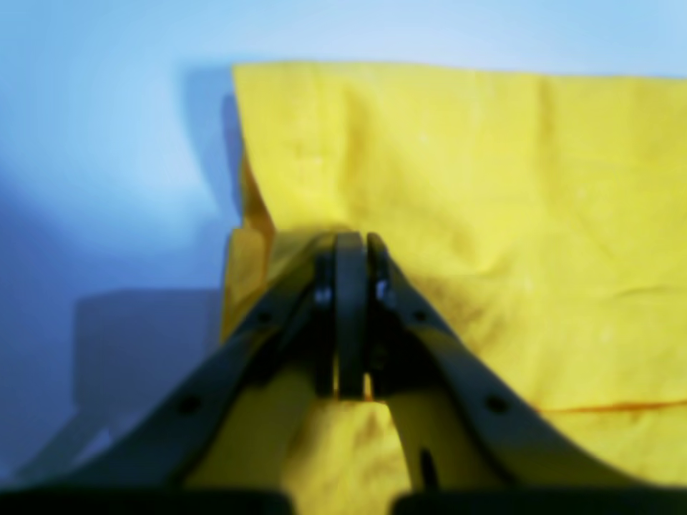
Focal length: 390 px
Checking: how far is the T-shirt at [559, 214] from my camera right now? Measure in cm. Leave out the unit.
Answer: 14.4
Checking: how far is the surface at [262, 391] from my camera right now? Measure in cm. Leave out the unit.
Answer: 7.6
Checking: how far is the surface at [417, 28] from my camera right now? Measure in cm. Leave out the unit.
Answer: 13.2
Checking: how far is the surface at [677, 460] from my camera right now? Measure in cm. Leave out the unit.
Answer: 14.4
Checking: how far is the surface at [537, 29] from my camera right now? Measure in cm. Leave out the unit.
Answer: 13.6
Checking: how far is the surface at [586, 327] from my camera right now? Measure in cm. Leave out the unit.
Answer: 14.5
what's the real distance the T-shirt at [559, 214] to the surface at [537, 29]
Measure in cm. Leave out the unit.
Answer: 6.6
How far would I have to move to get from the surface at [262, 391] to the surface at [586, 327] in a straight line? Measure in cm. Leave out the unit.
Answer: 12.7
